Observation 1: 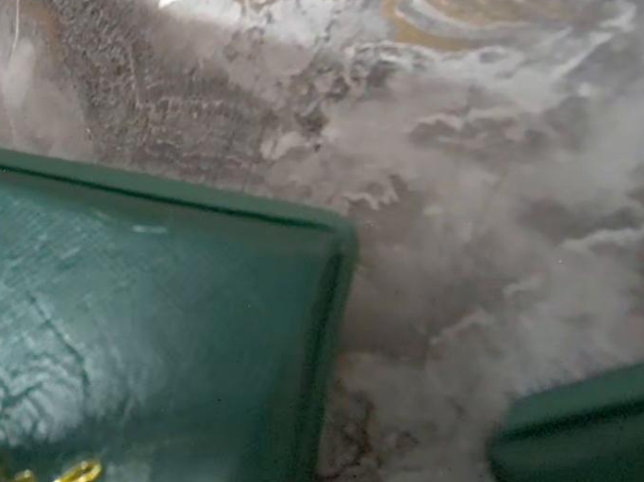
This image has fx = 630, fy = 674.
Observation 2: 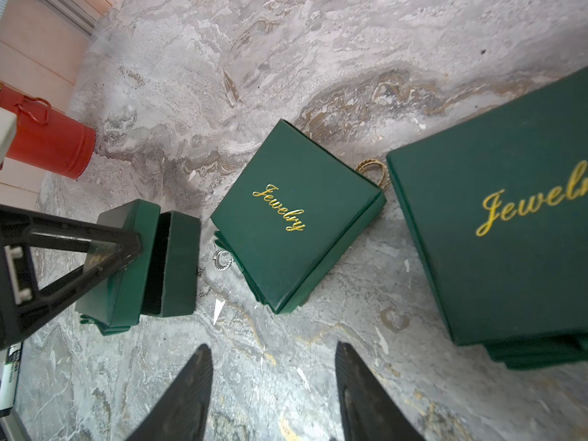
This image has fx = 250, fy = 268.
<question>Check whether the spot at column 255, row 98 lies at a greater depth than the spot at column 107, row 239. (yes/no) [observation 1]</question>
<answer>Yes.</answer>
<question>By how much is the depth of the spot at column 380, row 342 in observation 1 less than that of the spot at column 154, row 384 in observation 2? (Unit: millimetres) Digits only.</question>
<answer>105</answer>
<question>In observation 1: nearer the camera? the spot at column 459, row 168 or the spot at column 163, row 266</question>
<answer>spot at column 163, row 266</answer>
